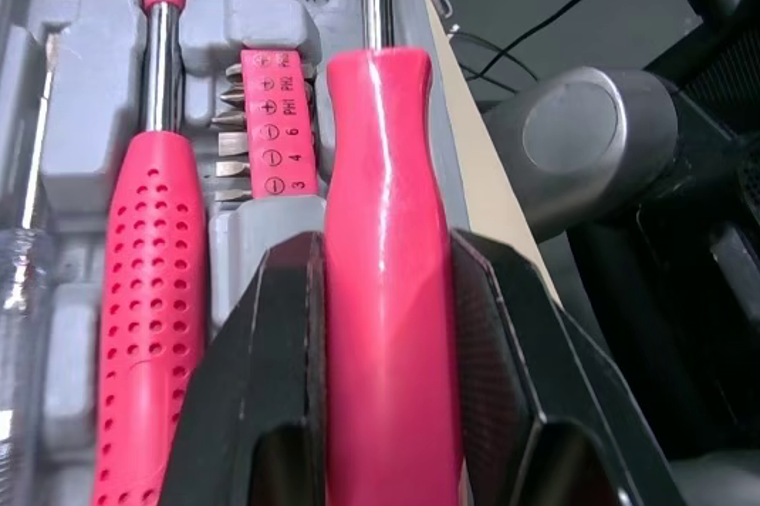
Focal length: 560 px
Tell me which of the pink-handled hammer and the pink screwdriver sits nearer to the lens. The pink screwdriver.
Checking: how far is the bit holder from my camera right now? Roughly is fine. 12 cm.
